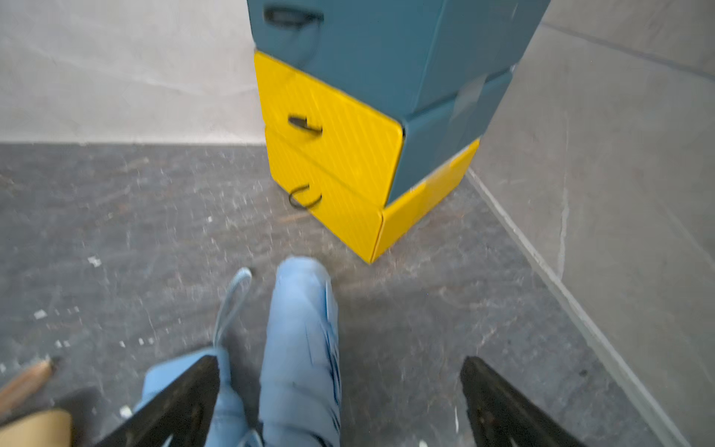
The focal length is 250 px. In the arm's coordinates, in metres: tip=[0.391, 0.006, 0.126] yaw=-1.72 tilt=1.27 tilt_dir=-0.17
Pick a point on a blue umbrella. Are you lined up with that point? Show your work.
Blue umbrella: at (301, 340)
Going straight down, the gripper lands at: (335, 411)
Error right in the image ~ -0.023 m
Error up in the image ~ 0.034 m
Image right, in the arm's axes = (cos(yaw), sin(yaw)) = (cos(-1.72), sin(-1.72)) = (-0.149, -0.989)
Image up, in the arm's axes = (-sin(yaw), cos(yaw)) = (0.989, -0.149)
Move = error right * image right + error up * image up = -0.023 * (-0.149, -0.989) + 0.034 * (0.989, -0.149) = (0.037, 0.018) m
Goal = tip + move = (0.391, 0.006) + (0.037, 0.018) = (0.428, 0.024) m
Length of the move = sqrt(0.037**2 + 0.018**2) = 0.041 m
Lined up (within 0.02 m)? 0.041 >= 0.02, so no
